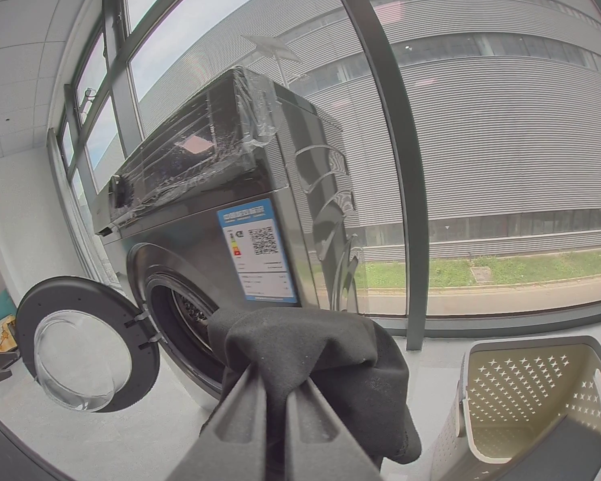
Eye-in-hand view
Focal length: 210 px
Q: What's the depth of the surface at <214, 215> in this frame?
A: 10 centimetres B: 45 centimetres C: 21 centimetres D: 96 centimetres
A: C
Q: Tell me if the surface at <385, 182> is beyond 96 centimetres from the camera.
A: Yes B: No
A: B
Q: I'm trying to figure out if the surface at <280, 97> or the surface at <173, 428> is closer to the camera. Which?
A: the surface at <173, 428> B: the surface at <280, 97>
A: B
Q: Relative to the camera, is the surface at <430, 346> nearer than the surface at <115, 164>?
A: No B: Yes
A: B
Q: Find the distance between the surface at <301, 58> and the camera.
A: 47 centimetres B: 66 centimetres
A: B
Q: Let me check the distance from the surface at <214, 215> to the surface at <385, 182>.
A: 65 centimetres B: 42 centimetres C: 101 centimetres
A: A
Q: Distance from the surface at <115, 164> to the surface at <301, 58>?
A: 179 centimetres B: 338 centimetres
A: A
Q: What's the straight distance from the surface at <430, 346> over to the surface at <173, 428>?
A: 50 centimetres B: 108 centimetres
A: B
